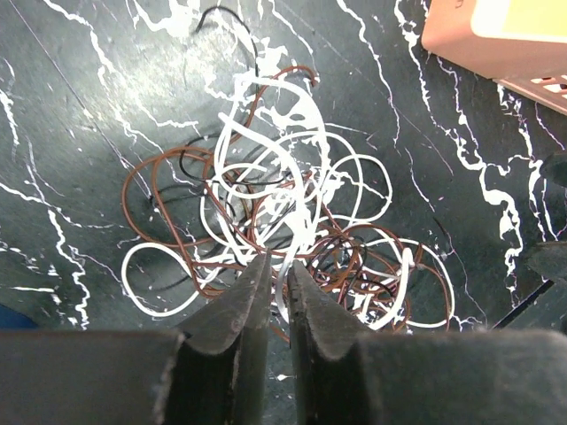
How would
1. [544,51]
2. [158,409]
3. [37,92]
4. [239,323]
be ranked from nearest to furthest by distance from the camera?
1. [158,409]
2. [239,323]
3. [37,92]
4. [544,51]

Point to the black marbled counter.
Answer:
[48,106]

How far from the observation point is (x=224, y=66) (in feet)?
0.69

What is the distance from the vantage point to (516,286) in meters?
0.33

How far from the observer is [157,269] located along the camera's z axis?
21.7cm

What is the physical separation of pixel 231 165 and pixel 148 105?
0.05 m

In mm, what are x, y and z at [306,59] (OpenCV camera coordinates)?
(14, -89, 225)

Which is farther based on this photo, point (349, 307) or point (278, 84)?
point (349, 307)

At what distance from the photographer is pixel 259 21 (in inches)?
8.31

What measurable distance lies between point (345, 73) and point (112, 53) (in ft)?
0.43

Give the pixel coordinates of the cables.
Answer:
(287, 204)

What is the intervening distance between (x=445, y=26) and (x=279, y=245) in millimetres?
167

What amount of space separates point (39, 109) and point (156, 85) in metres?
0.06

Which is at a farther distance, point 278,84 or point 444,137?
point 444,137

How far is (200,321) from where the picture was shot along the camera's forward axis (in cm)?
8.2

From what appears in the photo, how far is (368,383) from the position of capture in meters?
0.03

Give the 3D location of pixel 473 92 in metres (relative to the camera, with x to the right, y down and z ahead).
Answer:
(0.135, -0.085, 0.271)

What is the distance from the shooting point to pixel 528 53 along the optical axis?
219mm

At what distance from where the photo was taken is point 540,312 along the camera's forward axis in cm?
34.6
